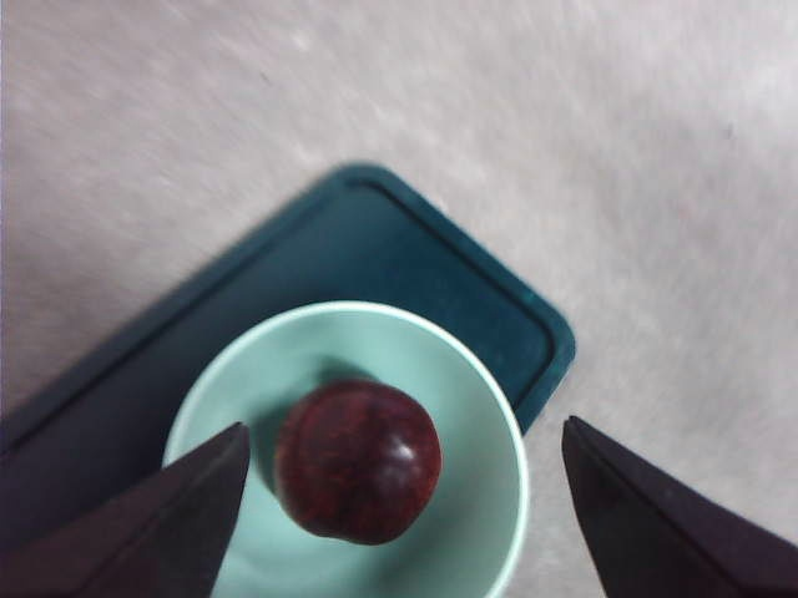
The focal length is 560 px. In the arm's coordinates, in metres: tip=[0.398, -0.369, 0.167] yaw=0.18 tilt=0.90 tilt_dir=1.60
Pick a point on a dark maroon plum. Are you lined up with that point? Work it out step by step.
Dark maroon plum: at (359, 460)
Going straight down, the gripper lands at: (369, 505)
Error right in the image ~ -0.005 m
Error up in the image ~ 0.014 m
Image right, in the arm's axes = (cos(yaw), sin(yaw)) = (cos(0.18), sin(0.18)) = (0.984, 0.179)
Image up, in the arm's axes = (-sin(yaw), cos(yaw)) = (-0.179, 0.984)
Move = error right * image right + error up * image up = -0.005 * (0.984, 0.179) + 0.014 * (-0.179, 0.984) = (-0.007, 0.013) m
Target = tip + move = (0.398, -0.369) + (-0.007, 0.013) = (0.391, -0.356) m
Distance to move = sqrt((-0.007)**2 + 0.013**2) = 0.015 m
Lined up (within 0.02 m)? 0.015 < 0.02, so yes
